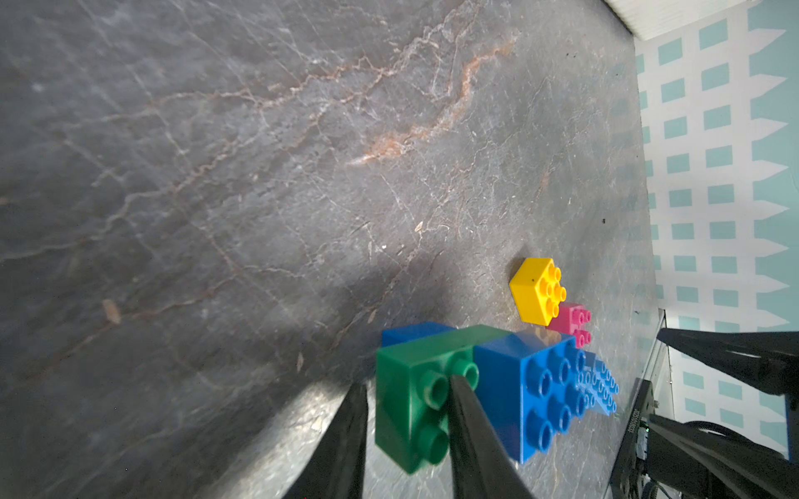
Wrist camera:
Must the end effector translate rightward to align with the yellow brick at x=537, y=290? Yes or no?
Yes

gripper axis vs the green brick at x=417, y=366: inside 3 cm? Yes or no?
Yes

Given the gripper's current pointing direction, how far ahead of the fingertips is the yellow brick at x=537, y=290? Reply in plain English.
In the gripper's forward direction, the gap from the tips to the yellow brick at x=537, y=290 measures 8.7 cm.

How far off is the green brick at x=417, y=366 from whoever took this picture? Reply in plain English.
Along the camera's viewing axis, the green brick at x=417, y=366 is 8.9 cm out.

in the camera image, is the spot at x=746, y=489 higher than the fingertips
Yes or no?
No.

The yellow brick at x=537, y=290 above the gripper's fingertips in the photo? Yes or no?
Yes.

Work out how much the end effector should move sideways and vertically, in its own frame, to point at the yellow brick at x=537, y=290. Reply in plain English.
Aligning the claw with the yellow brick at x=537, y=290 in the gripper frame takes 8.8 cm to the right and 2.0 cm down.

